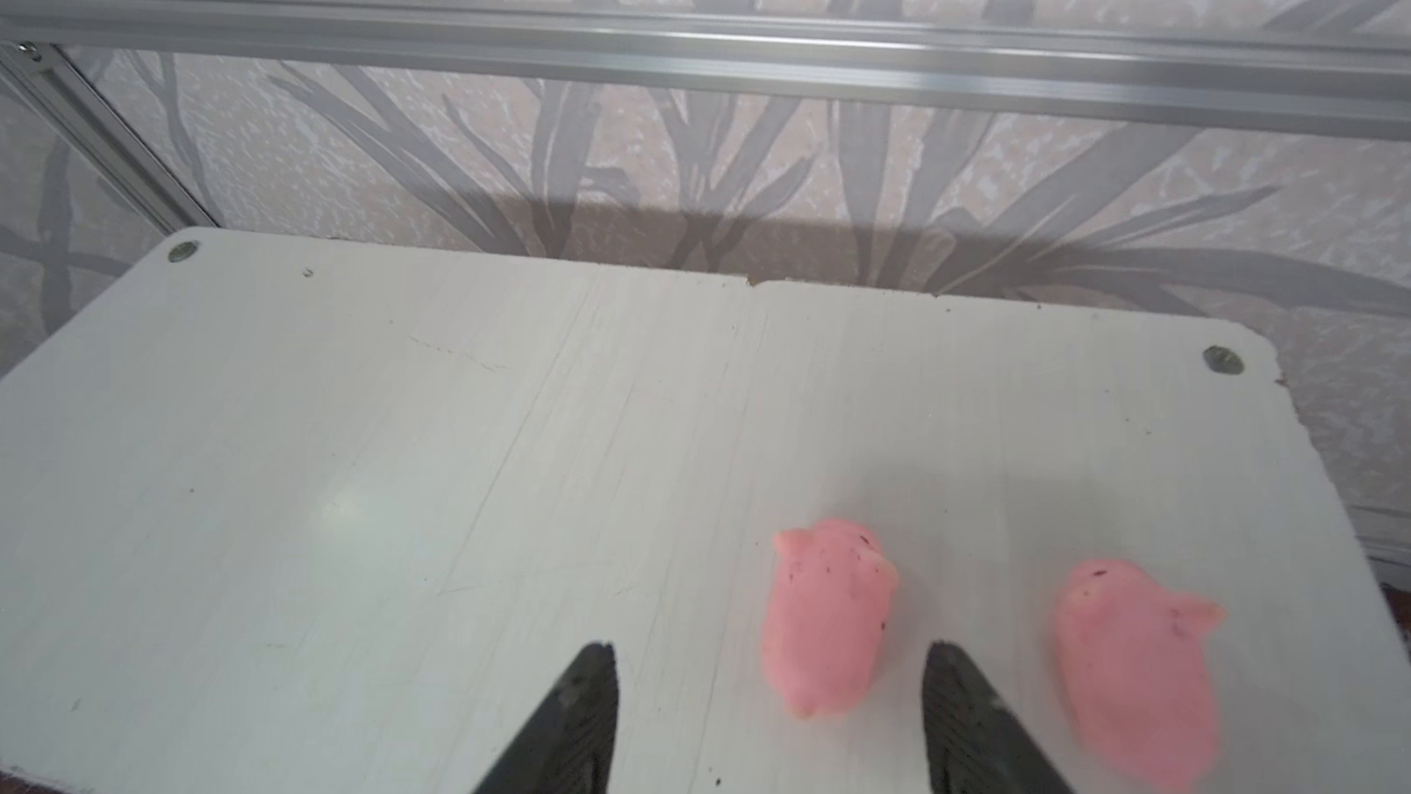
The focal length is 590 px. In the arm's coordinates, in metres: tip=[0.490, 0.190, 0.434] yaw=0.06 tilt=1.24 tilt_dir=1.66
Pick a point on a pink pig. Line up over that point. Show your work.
Pink pig: at (834, 577)
Spot straight below the gripper: (794, 770)
Gap right in the picture ≈ 0.013 m
Gap up in the picture ≈ 0.034 m
Picture right, in the arm's axes = (cos(yaw), sin(yaw)) = (cos(0.06), sin(0.06)) = (0.998, 0.060)
Picture up, in the arm's axes = (-sin(yaw), cos(yaw)) = (-0.060, 0.998)
Move = gap right × picture right + gap up × picture up = 0.013 × (0.998, 0.060) + 0.034 × (-0.060, 0.998) = (0.011, 0.035) m
Target = tip + move = (0.490, 0.190) + (0.011, 0.035) = (0.501, 0.225) m
Length of the move = √(0.011² + 0.035²) = 0.037 m
Lined up to begin with (within 0.02 m)? 0.037 ≥ 0.02, so no
